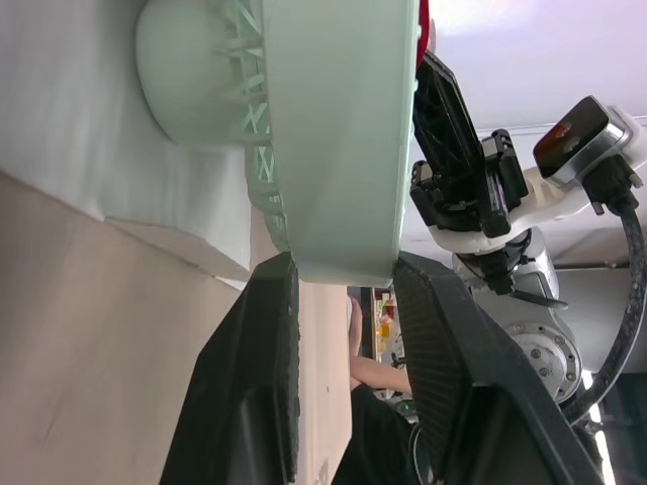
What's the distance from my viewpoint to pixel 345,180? Roughly 7.7 cm.
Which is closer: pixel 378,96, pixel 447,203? Pixel 378,96.
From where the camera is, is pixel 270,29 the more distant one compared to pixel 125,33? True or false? False.
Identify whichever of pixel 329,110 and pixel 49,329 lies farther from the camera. Pixel 49,329.
